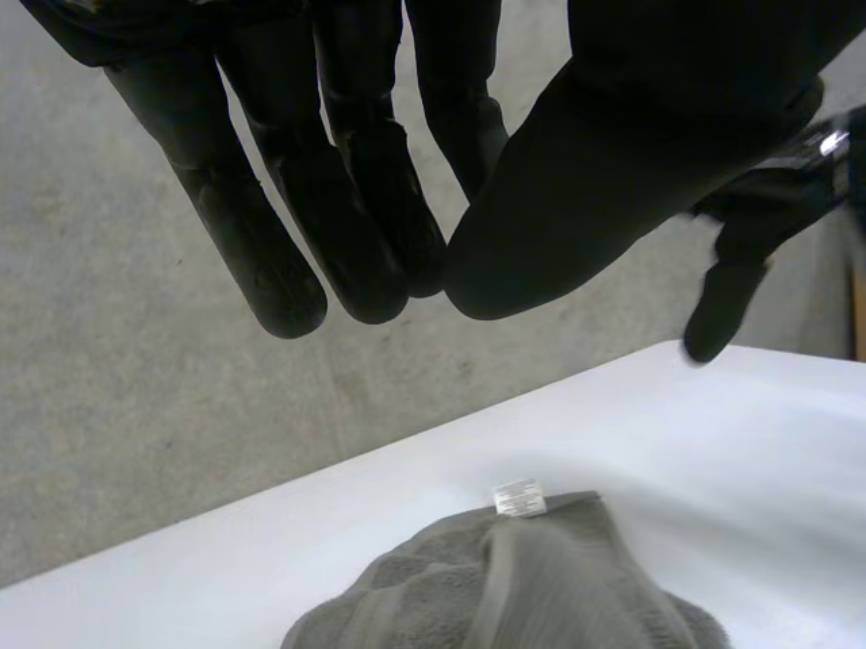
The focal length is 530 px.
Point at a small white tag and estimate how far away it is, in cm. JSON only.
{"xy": [518, 499], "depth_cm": 49.4}
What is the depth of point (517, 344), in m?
0.858
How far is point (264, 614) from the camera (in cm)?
46.4
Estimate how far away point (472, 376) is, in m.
0.828
